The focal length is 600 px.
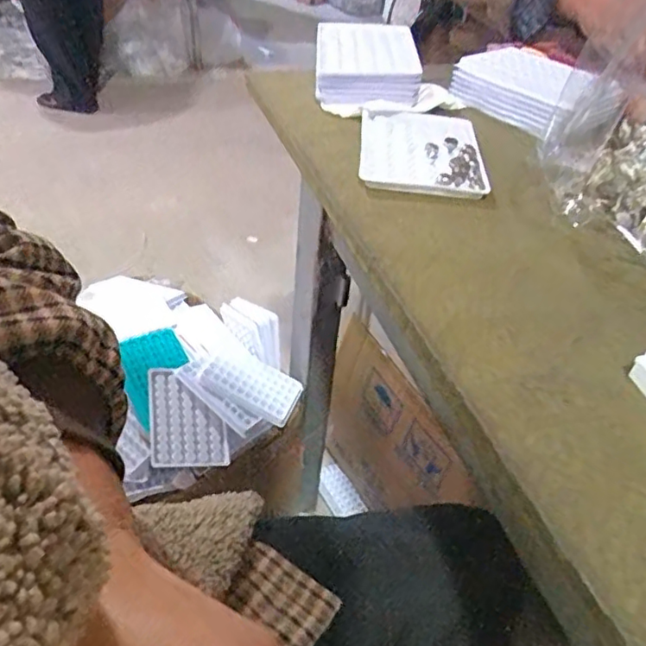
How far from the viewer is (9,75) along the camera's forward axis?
7.602ft

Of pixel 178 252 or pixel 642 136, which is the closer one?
pixel 642 136

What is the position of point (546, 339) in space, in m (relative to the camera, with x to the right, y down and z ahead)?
(0.125, 0.009, 0.333)

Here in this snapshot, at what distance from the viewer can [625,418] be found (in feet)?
0.934

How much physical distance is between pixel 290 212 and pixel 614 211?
1.509 metres

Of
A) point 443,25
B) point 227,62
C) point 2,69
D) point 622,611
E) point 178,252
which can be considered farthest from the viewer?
point 227,62

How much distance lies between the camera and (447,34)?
0.894 metres

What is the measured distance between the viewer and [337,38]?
58.6cm

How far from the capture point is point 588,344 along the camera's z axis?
327mm

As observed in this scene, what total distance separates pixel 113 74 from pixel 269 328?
6.891 feet

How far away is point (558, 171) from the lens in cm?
44.2

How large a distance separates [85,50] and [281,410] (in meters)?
2.263

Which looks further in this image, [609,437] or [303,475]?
[303,475]

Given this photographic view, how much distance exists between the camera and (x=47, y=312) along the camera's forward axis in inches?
10.50

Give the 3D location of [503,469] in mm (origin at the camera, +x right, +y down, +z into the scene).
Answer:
(79, 64, 260)

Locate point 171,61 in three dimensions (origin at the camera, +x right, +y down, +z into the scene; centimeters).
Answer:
(-64.9, -111.8, 254.9)

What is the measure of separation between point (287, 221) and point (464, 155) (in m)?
1.379

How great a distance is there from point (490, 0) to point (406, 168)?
382 millimetres

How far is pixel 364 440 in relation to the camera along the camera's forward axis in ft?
3.156

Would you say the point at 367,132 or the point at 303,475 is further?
the point at 303,475

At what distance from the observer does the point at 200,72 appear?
253.7 centimetres

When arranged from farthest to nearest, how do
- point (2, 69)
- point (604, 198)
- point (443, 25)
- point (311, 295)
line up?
point (2, 69) → point (443, 25) → point (311, 295) → point (604, 198)

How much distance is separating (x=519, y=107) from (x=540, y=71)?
13.1 centimetres
